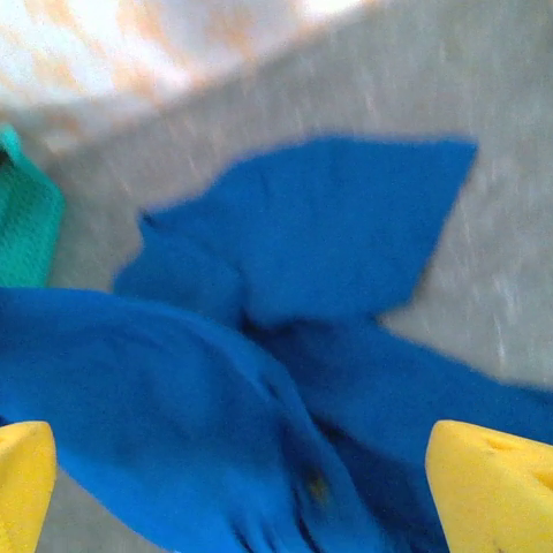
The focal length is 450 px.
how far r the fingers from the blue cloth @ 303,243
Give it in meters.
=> ~0.306 m
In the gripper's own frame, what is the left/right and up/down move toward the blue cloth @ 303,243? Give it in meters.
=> right: 0.054 m and down: 0.075 m
